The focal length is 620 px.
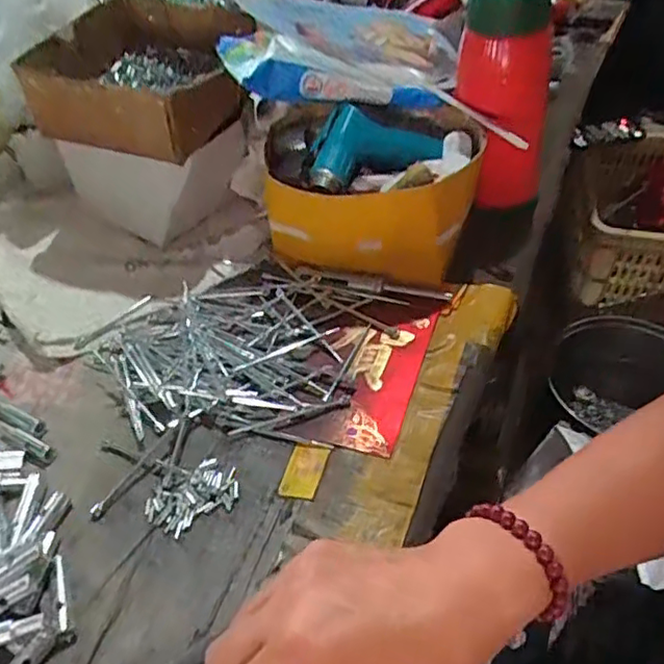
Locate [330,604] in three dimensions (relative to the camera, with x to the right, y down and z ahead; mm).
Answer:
(-1, 114, 256)

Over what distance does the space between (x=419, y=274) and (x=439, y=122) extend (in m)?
0.145

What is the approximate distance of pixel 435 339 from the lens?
0.493 m

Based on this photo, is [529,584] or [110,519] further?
[110,519]

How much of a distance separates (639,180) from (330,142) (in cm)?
128.1

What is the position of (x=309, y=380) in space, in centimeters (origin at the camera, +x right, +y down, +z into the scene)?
(-1.7, 3.7, 46.4)

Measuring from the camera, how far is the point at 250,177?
62.6 centimetres

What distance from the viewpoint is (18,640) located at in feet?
1.114

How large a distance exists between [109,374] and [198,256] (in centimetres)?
15.5

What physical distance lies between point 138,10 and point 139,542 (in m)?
0.531

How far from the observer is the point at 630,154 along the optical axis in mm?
1525

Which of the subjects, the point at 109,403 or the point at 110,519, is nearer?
the point at 110,519

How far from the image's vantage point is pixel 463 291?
1.731ft

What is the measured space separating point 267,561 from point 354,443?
9.8 centimetres

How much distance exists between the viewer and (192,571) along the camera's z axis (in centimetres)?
37.0

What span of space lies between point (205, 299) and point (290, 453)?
18.1cm

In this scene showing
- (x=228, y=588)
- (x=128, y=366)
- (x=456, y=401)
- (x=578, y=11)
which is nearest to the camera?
(x=228, y=588)

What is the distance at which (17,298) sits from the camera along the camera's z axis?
561mm

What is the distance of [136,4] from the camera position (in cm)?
64.7

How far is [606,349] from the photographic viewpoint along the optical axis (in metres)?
1.166

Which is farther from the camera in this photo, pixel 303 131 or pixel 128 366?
pixel 303 131

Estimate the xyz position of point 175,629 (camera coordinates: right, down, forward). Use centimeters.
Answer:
(-8.8, 16.7, 34.4)

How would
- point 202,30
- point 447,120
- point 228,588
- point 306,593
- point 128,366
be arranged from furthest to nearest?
point 202,30
point 447,120
point 128,366
point 228,588
point 306,593
